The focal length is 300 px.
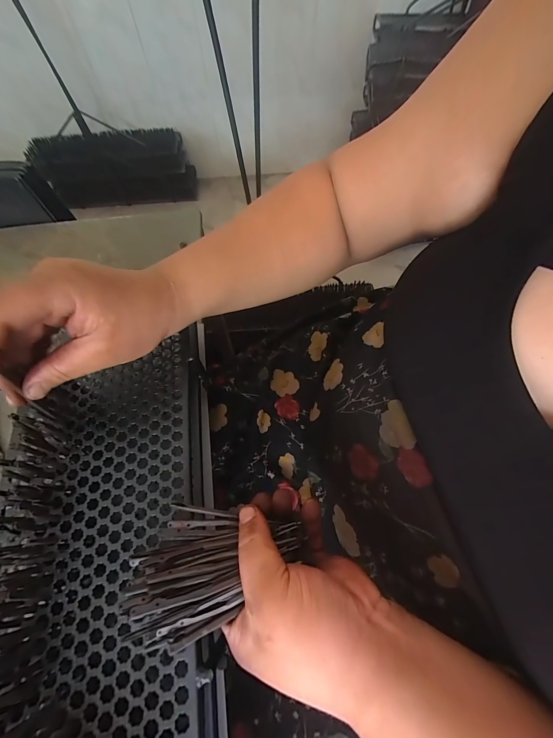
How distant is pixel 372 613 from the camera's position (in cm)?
17.4

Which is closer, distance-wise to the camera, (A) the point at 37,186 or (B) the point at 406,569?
(B) the point at 406,569

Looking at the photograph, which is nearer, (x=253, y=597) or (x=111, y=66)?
(x=253, y=597)

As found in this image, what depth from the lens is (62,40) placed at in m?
0.78

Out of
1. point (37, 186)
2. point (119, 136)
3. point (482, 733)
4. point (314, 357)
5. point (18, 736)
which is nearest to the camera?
point (482, 733)

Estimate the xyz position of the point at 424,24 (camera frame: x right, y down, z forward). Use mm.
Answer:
(498, -1154, 1007)

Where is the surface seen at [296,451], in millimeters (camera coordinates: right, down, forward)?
(24, 98, 357)

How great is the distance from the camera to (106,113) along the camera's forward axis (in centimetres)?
98.2

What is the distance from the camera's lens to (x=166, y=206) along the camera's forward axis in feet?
3.99

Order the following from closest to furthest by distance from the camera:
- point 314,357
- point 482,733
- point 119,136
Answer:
point 482,733 < point 314,357 < point 119,136

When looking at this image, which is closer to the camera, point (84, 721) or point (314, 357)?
point (84, 721)

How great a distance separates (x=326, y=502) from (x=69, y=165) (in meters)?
1.42

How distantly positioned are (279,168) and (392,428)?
1.49m

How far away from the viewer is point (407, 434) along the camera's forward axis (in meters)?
0.23

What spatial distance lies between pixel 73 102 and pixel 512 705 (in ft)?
4.62

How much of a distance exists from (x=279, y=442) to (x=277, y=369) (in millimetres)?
90

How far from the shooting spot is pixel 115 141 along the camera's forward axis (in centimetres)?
103.1

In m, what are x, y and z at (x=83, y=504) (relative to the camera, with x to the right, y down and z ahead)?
(-0.143, 0.100, 0.222)

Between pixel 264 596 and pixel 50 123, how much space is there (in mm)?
1484

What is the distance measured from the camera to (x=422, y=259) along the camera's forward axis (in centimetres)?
27.3

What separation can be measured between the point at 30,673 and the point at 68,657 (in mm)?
22

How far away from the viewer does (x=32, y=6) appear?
70.6cm

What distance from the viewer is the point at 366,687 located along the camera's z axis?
147 mm
